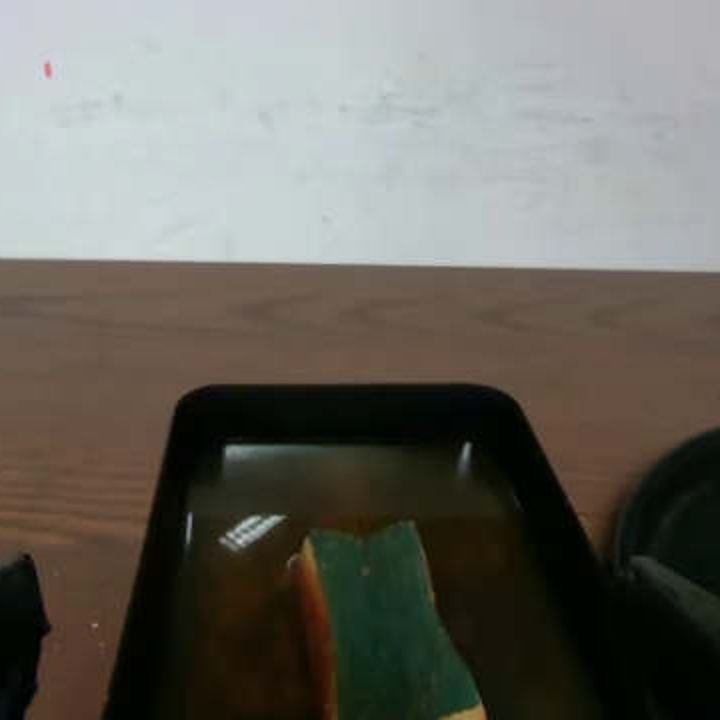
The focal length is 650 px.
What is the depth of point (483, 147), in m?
0.565
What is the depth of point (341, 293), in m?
0.556
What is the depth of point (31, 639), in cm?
9.2
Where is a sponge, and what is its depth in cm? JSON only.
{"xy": [391, 673], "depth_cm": 22.7}
